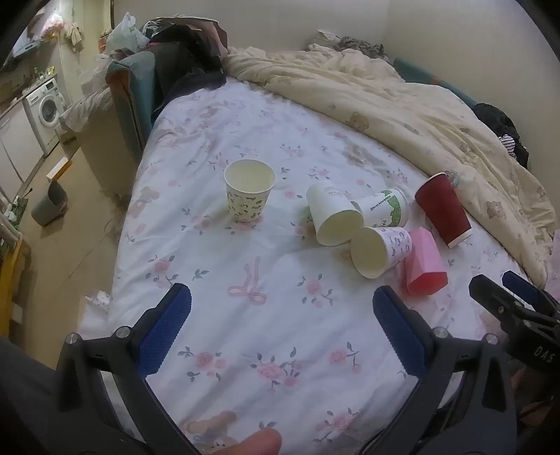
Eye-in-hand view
Vertical direction in the photo, the patterned paper cup located at [249, 190] to the pink faceted cup located at [424, 263]: down.
Carrying the kitty-print cup located at [382, 250] to the patterned paper cup located at [249, 190] means a horizontal move to the left in the frame.
In this picture, the red ribbed cup located at [443, 209] is positioned, with respect to the patterned paper cup located at [249, 190], to the right.
Which way the pink faceted cup located at [424, 263] moves to reach the patterned paper cup located at [249, 190], left or right in the image: left.
To place the patterned paper cup located at [249, 190] at the green-print cup located at [385, 206], the robot would have to move it horizontally to the right in the image.
The pink faceted cup located at [424, 263] sits, compared with the white cup located at [333, 215], to the right in the photo.
